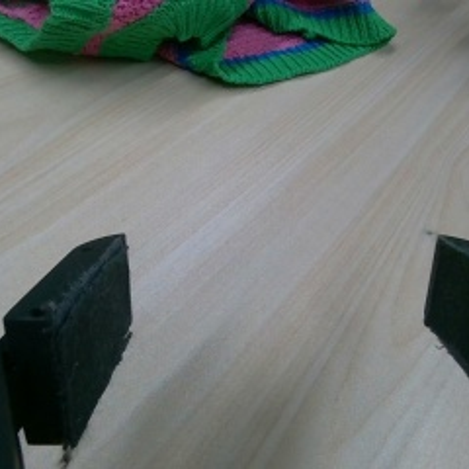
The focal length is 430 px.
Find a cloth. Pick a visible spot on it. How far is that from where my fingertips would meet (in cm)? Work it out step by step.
Where the fingertips would meet: pixel (278, 262), depth ≈ 11.4 cm
Cloth: pixel (247, 42), depth ≈ 23.3 cm
Ahead = object depth - fingertip depth = 23.3 - 11.4 = 11.9 cm
Right of the fingertips ≈ -0.7 cm
Down from the fingertips ≈ -11.4 cm
Total distance = √(ahead² + right² + down²) = √(11.9² + (-0.7)² + (-11.4)²) = 16.5 cm
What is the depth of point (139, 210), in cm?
16.3
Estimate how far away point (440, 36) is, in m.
0.272
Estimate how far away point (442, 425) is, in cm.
13.1
